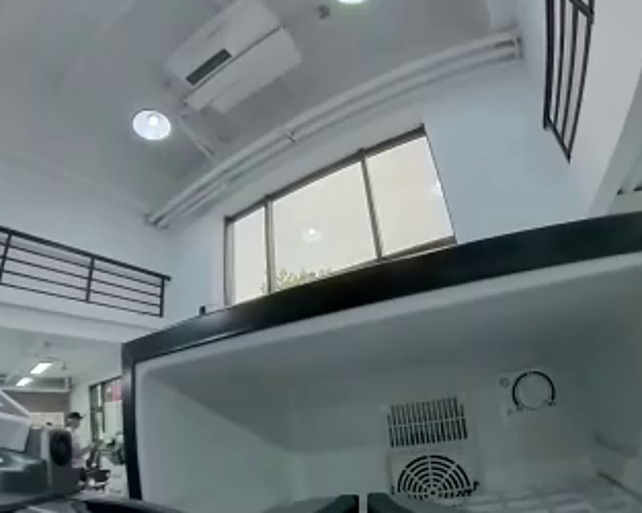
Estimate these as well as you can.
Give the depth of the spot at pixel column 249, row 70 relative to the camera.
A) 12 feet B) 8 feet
A
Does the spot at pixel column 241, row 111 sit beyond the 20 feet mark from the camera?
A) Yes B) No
B
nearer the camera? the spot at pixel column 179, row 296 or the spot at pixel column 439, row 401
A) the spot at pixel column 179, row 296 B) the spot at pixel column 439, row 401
B
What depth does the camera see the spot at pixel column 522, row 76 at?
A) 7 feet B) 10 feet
B
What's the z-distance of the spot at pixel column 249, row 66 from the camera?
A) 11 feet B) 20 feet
A
